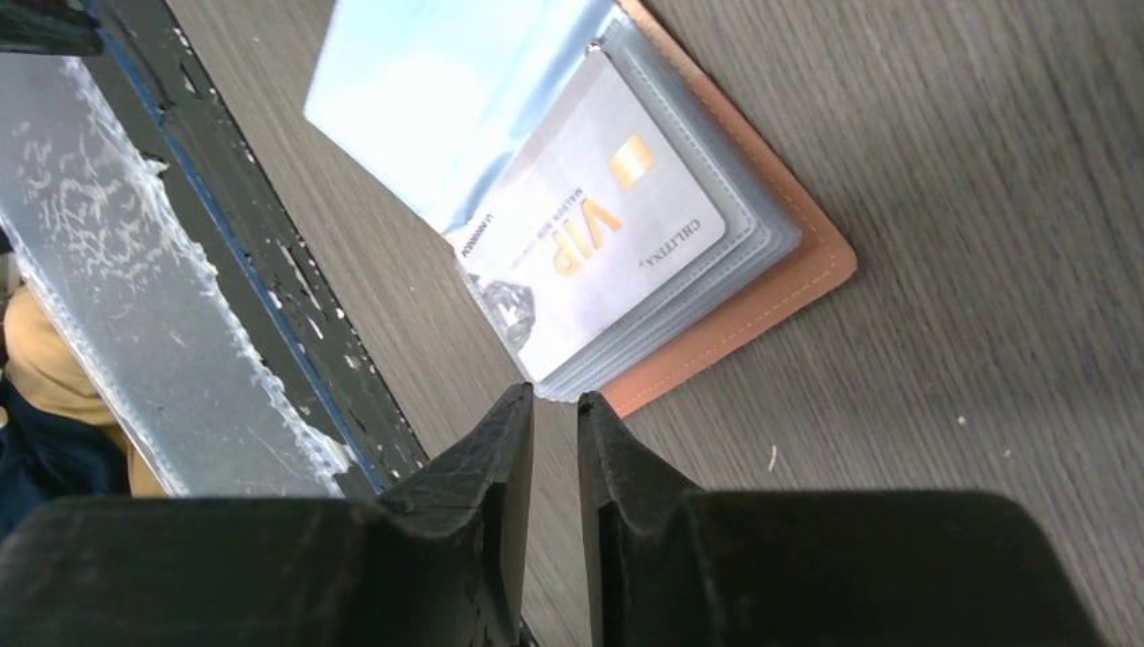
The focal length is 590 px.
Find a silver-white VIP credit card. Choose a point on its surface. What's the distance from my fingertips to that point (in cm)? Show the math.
Where the fingertips would meet: at (553, 401), depth ~ 14.9 cm
Silver-white VIP credit card: at (598, 216), depth ~ 14.9 cm
Ahead = object depth - fingertip depth = 14.9 - 14.9 = 0.0 cm
Right of the fingertips ~ 1.1 cm
Down from the fingertips ~ -4.7 cm
Total distance = sqrt(ahead**2 + right**2 + down**2) = sqrt(0.0**2 + 1.1**2 + (-4.7)**2) = 4.8 cm
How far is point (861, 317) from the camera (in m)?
0.140
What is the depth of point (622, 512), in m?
0.069
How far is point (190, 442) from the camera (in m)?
0.517
